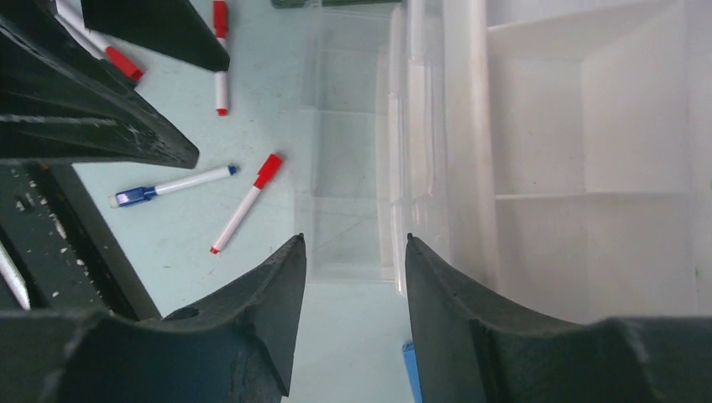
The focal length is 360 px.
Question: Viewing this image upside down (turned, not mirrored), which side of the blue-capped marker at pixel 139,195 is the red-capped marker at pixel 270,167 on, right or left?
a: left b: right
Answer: a

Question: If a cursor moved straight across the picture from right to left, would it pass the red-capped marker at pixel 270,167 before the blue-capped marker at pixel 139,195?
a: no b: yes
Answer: b

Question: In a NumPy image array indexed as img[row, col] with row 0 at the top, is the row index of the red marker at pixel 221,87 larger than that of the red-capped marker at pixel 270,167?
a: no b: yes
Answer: a

